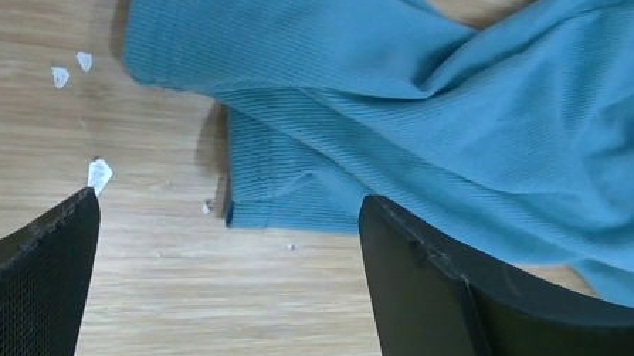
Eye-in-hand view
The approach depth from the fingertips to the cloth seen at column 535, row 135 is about 0.078 m.
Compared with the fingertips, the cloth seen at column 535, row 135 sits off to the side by 0.136 m to the right.
